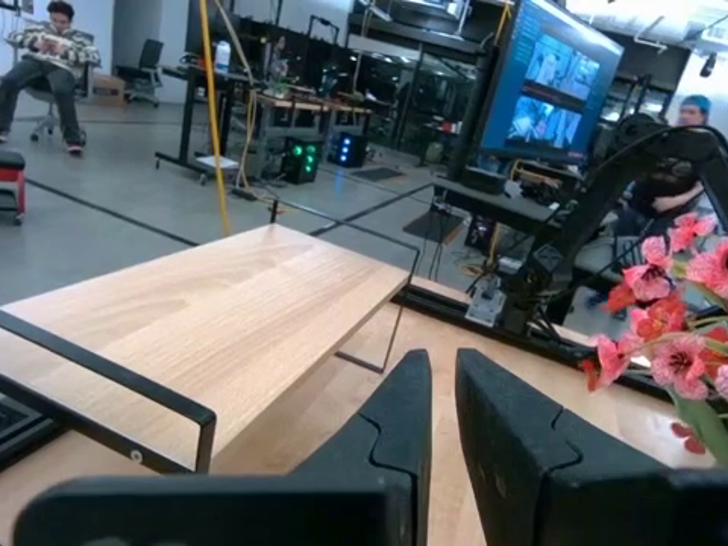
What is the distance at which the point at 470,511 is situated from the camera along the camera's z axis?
1.526 ft

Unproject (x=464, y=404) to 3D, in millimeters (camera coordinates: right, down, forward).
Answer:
(19, 25, 91)

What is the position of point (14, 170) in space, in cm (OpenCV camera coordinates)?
(-196.5, -57.7, 287.4)

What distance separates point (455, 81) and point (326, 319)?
4.708m

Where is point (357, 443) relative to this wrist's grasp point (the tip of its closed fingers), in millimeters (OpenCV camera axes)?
(-18, 2, -44)

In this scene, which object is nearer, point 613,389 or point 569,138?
point 613,389

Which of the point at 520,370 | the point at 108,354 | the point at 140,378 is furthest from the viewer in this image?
the point at 520,370

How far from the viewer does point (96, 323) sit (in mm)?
360

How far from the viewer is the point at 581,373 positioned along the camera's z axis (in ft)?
2.588

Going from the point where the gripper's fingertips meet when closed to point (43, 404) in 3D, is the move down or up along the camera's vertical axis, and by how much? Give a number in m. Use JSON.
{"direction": "down", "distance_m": 0.053}

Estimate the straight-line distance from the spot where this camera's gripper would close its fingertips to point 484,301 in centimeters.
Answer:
80.7

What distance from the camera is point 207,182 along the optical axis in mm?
4410

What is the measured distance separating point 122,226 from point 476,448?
3.428m

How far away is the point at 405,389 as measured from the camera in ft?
0.272

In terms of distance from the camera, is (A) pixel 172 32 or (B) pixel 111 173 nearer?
(B) pixel 111 173

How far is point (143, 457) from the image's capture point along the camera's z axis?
263mm

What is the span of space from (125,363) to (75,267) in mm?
2539

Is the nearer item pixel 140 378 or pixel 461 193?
pixel 140 378

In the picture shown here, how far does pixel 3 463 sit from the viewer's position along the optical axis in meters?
0.406

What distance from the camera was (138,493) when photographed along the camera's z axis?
3.5 centimetres

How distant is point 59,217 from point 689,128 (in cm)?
332.6

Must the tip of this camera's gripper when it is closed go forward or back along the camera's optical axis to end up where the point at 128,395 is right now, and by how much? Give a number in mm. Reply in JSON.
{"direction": "forward", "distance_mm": 192}

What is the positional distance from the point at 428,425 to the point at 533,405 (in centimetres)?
1.7

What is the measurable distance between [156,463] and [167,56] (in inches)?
222.16

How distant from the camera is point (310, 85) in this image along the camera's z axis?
480.8 cm

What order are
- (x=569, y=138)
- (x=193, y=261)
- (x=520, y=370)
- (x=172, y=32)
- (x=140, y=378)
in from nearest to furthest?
1. (x=140, y=378)
2. (x=193, y=261)
3. (x=520, y=370)
4. (x=569, y=138)
5. (x=172, y=32)

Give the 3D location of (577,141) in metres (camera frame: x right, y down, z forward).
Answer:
(0.746, -0.459, 1.674)
